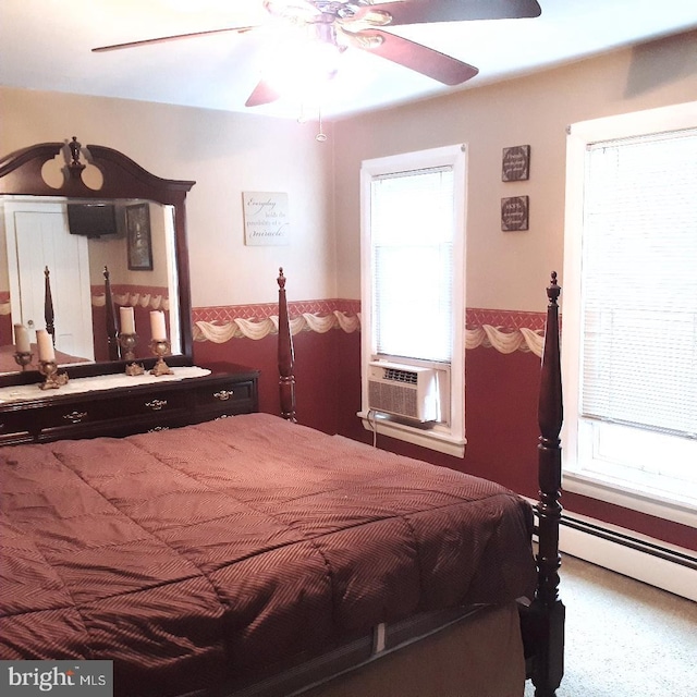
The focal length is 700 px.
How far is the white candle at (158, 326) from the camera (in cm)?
394.5
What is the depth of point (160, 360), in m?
3.93
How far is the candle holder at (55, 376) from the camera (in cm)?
350.2
